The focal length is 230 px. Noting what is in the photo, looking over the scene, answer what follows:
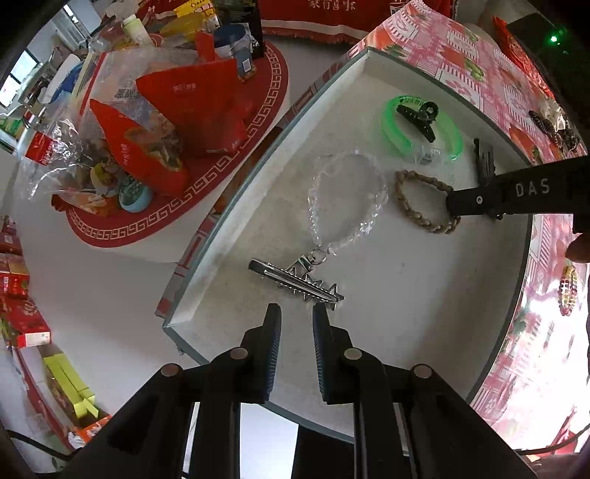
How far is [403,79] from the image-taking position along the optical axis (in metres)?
0.157

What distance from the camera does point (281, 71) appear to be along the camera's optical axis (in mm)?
422

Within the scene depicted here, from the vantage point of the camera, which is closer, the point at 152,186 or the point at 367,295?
the point at 367,295

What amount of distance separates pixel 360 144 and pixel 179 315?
0.589 feet

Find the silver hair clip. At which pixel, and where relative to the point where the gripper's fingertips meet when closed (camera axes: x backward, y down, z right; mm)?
(295, 282), offset (-10, -16, -1)

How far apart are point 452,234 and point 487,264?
0.048 meters

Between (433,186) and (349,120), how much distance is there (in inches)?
3.41

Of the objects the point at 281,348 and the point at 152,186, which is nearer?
the point at 281,348

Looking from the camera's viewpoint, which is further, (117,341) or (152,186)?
(117,341)

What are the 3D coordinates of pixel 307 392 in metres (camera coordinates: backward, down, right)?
(-0.136, 0.097, 0.007)

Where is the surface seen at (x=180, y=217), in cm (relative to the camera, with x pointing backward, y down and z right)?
(-37.8, -6.2, -21.6)

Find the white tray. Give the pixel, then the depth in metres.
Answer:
(236, 206), 0.129 metres

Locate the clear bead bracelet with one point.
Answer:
(346, 199)

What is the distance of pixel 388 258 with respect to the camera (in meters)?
0.146

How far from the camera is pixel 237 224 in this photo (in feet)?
0.470

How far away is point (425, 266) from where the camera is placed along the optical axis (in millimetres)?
145

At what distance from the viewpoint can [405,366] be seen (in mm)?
136

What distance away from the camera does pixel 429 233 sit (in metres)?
0.148

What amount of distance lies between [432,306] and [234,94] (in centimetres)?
35.3

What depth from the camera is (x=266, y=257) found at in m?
0.151
